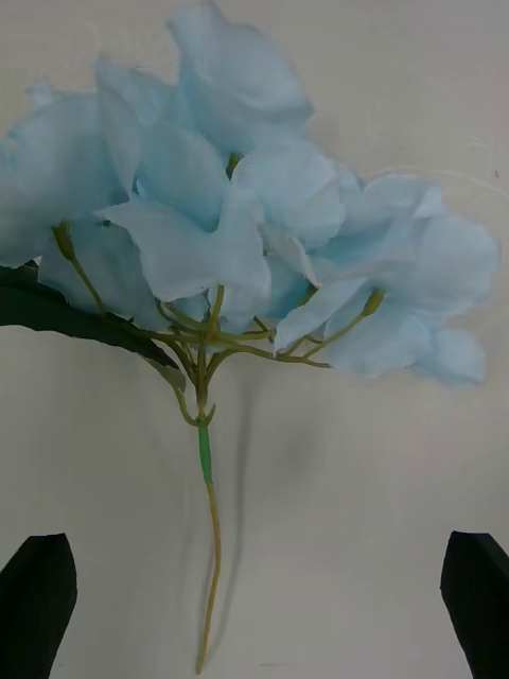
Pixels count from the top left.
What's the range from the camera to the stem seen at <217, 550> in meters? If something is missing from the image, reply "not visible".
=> Roughly 0.207 m.
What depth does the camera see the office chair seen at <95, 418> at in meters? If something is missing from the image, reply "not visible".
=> not visible
